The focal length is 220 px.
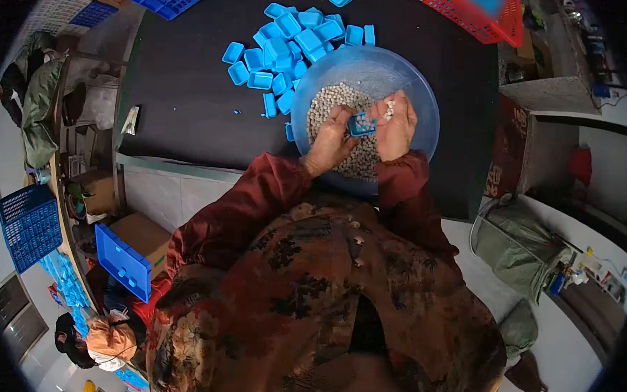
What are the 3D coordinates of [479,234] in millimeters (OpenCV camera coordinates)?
(1206, 278, 1237)

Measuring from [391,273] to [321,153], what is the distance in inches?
8.37

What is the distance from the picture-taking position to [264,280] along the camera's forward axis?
0.180 metres

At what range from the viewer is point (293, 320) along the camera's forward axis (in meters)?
0.150

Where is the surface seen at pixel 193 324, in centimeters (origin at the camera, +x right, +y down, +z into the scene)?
(-8.2, 8.7, 11.4)

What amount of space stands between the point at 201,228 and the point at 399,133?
308 millimetres

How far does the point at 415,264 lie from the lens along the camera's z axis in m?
0.213

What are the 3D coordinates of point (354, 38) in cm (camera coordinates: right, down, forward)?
(9.5, -36.8, 40.8)

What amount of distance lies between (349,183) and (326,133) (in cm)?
15.3

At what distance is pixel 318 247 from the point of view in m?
0.211

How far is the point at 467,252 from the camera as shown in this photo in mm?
1288

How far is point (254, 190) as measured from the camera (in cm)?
31.9

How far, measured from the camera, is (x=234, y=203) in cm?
30.2

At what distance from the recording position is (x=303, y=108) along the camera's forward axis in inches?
16.66

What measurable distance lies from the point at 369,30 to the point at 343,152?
326mm

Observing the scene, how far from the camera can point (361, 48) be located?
37.5 cm

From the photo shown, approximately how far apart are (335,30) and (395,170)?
34.2cm

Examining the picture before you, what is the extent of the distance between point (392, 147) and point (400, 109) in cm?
6.1
